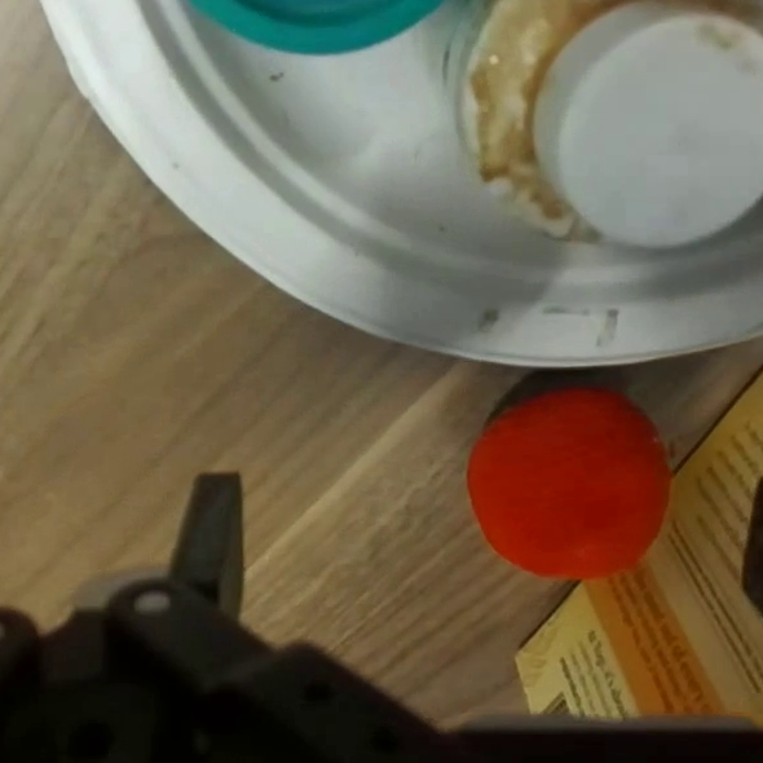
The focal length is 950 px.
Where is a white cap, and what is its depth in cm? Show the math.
Pixel: (662, 109)
Edge pixels: (567, 45), (760, 194)
Apparent size = sqrt((760 - 567)^2 + (194 - 45)^2) = 244 px
Physical size: about 2.8 cm
Distance = focal length * physical size / apparent size = 950 * 2.8 / 244 = 10.9 cm
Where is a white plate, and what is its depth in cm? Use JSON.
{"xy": [295, 148], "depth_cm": 19.4}
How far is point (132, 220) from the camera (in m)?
0.21
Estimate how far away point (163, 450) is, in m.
0.24
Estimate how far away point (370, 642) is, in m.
0.27
